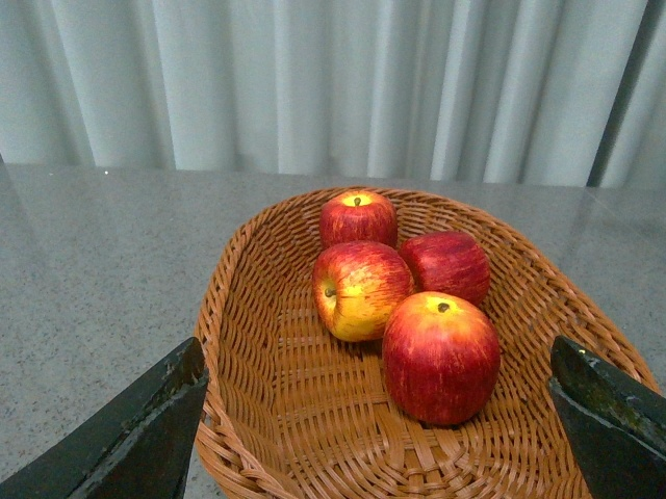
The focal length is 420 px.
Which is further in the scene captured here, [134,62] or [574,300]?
[134,62]

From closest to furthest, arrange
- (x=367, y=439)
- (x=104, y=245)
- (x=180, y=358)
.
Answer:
1. (x=180, y=358)
2. (x=367, y=439)
3. (x=104, y=245)

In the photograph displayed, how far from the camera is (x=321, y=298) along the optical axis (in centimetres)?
29.2

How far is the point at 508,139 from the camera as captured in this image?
2.036 feet

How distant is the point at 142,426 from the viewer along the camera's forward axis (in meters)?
0.070

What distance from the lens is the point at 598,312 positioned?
253 mm

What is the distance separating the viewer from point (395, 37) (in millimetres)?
555

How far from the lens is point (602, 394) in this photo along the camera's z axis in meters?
0.082

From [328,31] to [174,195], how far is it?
0.314 m

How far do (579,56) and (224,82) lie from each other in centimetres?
50.9

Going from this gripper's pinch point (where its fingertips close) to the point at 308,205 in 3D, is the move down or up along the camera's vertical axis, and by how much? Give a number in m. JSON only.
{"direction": "up", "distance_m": 0.070}

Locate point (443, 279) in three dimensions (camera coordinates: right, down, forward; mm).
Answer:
(76, 16, 283)

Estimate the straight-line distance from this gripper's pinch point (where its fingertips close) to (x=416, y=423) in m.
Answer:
0.168

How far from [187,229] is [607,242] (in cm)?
48.8

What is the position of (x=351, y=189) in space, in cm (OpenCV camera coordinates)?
(1.8, -6.6, 41.6)

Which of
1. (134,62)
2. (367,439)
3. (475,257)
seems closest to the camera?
(367,439)

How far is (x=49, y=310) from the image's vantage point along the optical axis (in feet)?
1.142

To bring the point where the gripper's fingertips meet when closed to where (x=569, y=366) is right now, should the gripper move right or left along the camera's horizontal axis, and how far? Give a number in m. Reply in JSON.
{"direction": "right", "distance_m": 0.044}

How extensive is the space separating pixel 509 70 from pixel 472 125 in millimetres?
90

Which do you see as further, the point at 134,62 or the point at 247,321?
the point at 134,62

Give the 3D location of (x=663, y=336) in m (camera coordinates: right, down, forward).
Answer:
(0.271, 0.066, 0.337)

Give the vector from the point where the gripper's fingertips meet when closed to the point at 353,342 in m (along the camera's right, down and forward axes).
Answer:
(0.006, 0.042, 0.203)

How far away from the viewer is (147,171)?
2.140 feet

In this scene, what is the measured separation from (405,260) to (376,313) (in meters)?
0.056

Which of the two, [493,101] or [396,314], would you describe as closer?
[396,314]

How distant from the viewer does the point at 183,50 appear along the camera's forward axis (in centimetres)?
57.1

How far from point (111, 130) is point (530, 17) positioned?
2.042 ft
